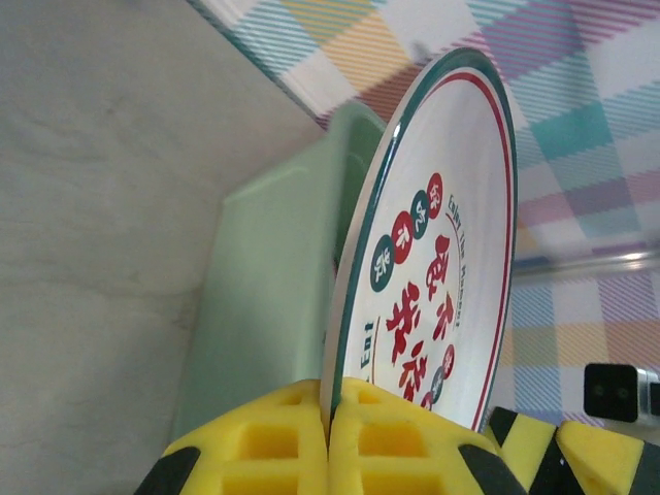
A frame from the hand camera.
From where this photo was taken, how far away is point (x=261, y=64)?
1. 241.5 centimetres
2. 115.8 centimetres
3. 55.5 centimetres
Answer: 3
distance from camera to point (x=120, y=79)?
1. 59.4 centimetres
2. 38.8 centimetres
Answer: 2
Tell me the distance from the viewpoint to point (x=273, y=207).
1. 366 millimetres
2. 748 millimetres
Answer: 1
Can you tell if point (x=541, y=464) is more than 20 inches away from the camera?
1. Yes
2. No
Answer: 2
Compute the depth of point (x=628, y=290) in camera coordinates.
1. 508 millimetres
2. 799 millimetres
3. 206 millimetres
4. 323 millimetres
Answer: 2
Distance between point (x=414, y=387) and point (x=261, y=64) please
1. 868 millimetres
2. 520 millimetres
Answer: 2
